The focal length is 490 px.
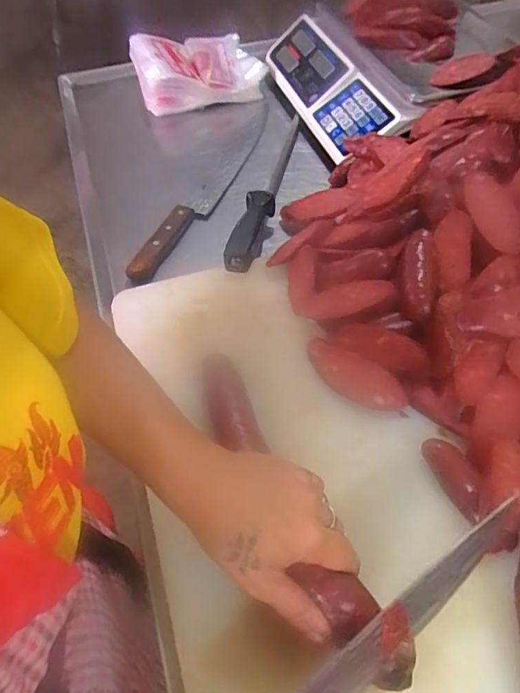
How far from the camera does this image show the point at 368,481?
1.317 feet

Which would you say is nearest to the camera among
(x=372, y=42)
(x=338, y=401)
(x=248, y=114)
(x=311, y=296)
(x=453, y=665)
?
(x=453, y=665)

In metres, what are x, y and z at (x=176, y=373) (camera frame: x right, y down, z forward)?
(-0.077, 0.025, 0.452)

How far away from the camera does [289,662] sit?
0.325 metres

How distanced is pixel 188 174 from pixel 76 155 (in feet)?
0.578

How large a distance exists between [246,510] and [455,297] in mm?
263

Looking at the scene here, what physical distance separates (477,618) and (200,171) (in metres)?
0.606

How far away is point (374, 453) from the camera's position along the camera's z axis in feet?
1.353

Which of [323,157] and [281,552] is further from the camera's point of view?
[323,157]

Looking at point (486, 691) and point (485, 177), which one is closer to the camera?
point (486, 691)

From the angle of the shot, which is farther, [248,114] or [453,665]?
[248,114]

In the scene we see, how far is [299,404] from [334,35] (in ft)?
1.944

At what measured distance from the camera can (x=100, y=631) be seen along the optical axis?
32.6 centimetres

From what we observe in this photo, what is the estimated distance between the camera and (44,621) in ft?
0.765

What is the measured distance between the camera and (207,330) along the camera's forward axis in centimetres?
49.3

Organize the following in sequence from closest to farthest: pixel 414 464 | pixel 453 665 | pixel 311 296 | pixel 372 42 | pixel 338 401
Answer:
pixel 453 665
pixel 414 464
pixel 338 401
pixel 311 296
pixel 372 42

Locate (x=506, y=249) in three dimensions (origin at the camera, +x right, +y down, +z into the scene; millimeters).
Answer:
(217, -85, 433)

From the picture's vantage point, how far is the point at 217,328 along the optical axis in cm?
49.3

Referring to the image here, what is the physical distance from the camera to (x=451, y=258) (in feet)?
1.486

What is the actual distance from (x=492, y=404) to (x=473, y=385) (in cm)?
2.1

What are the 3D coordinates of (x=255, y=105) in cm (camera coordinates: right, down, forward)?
(-0.8, -38.8, 79.2)

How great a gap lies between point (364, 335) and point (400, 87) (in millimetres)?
398

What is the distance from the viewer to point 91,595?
1.124 feet
